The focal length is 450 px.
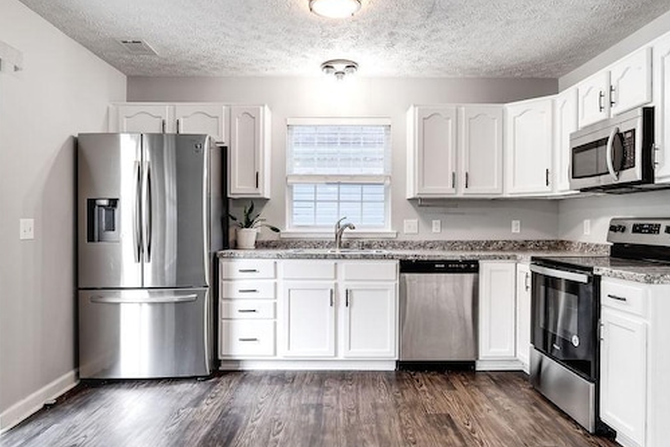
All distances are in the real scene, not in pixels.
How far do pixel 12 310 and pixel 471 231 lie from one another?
3.48 m

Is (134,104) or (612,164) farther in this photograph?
(134,104)

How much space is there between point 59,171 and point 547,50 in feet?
11.9

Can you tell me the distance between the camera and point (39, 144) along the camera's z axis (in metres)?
2.88

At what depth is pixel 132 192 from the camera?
3.25 metres

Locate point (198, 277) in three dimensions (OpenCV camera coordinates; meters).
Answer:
(-1.00, 0.39, 3.31)

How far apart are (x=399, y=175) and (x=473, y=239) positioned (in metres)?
0.89

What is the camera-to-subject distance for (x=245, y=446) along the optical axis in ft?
7.52

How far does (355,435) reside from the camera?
240 centimetres

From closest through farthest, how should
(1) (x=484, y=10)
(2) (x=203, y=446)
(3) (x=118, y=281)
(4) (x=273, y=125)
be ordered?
(2) (x=203, y=446), (1) (x=484, y=10), (3) (x=118, y=281), (4) (x=273, y=125)

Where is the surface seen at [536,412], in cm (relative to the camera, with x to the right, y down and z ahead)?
(122, 115, 271)

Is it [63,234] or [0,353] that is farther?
[63,234]

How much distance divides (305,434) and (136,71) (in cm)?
334

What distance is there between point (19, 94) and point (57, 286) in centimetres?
124

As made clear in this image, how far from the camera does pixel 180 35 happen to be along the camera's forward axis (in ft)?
10.5

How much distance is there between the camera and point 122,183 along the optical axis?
3265 millimetres

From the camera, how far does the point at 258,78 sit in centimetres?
411

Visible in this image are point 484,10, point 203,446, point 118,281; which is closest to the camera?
point 203,446

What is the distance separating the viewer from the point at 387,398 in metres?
2.93

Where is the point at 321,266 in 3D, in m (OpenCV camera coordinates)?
(-0.10, 0.33, 3.48)

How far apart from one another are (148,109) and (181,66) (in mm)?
464

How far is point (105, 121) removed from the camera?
12.3 feet

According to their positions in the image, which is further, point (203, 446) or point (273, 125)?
point (273, 125)
